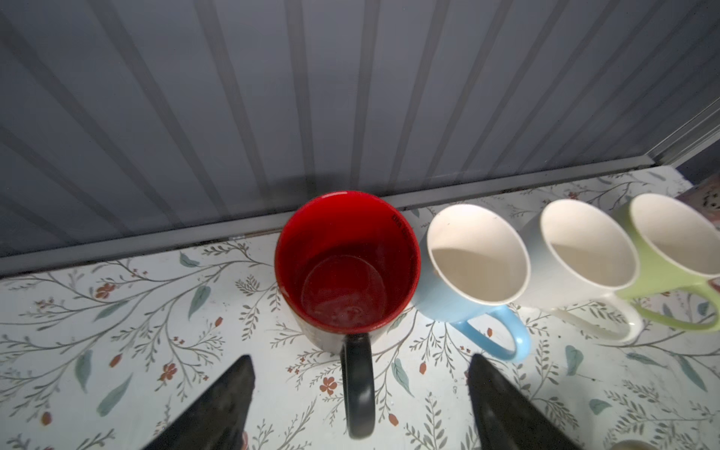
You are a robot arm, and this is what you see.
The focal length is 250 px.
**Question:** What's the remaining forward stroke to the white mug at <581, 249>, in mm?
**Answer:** 149 mm

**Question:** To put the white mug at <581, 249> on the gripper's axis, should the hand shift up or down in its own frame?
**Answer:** down

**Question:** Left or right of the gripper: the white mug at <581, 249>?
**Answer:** right

